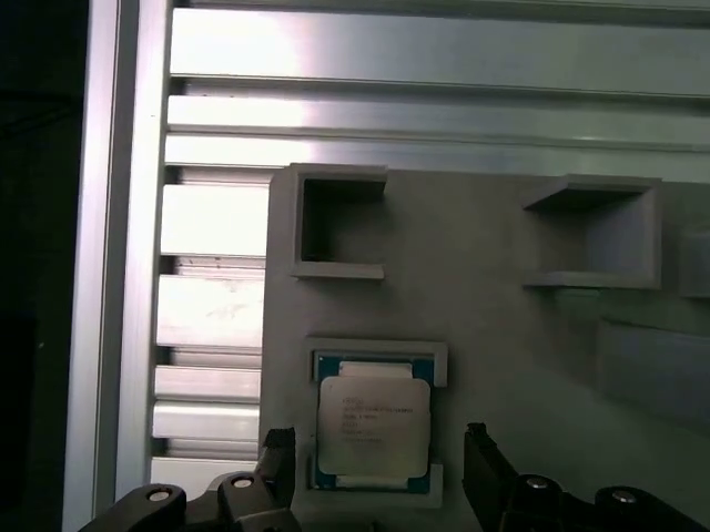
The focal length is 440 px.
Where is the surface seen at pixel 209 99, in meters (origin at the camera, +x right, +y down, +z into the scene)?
(-0.064, -0.077, 0.196)

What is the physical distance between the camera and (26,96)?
103.1 cm

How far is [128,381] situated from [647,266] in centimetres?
20.9

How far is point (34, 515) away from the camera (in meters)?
1.019

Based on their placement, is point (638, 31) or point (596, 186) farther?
point (638, 31)

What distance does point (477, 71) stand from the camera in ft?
0.641

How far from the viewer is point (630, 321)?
0.609ft

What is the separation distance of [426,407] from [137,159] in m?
0.163

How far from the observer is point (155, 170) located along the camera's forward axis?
7.63 inches

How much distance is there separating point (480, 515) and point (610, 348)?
0.096 meters

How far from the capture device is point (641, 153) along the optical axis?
7.67 inches

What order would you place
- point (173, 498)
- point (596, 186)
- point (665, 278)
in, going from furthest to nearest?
point (665, 278) > point (596, 186) > point (173, 498)

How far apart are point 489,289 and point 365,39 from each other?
12.4cm

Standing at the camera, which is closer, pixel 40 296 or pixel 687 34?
pixel 687 34

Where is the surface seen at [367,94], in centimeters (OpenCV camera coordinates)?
(0.7, -7.9, 19.6)

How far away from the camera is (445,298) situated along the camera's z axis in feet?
0.609

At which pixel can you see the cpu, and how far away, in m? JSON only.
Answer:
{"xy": [372, 426], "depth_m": 0.169}

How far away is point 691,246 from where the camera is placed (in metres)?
0.183
